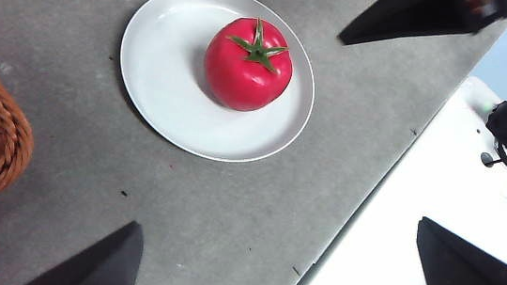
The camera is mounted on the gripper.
(1) Along the horizontal axis of the image, is the wicker basket at <4, 142> left or right of the tomato at <248, 64>?
Solution: left
(2) To get the tomato at <248, 64> to the wicker basket at <4, 142>, which way does it have to go in the frame: down or up?
Solution: down
